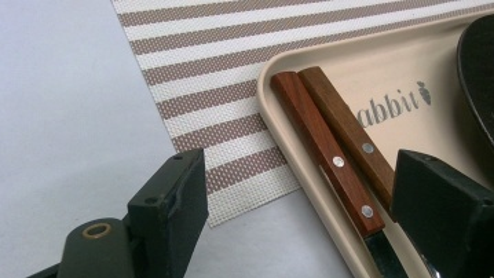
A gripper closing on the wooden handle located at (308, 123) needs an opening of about 1.3 cm.
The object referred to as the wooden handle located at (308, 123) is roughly 9.8 cm long.
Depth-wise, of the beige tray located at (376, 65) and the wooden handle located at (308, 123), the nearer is the wooden handle.
